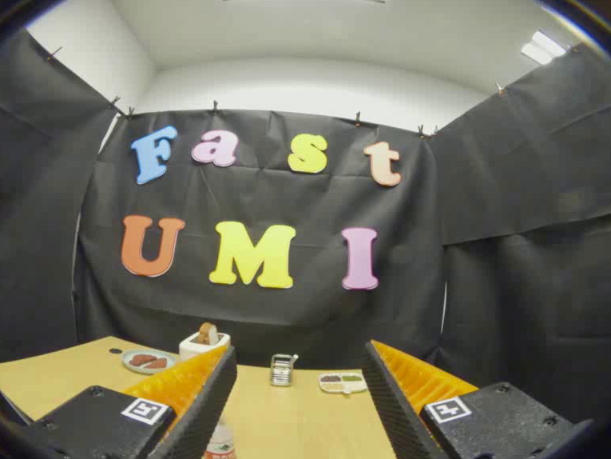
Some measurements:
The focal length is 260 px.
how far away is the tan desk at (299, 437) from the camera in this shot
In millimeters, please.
412
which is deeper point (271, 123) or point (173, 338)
point (271, 123)
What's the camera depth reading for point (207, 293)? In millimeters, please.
1034
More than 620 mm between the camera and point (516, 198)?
Yes
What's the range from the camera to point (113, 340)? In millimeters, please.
849
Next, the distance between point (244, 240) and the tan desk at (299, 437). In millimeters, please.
904
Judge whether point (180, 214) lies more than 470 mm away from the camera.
Yes
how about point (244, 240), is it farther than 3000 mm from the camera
No
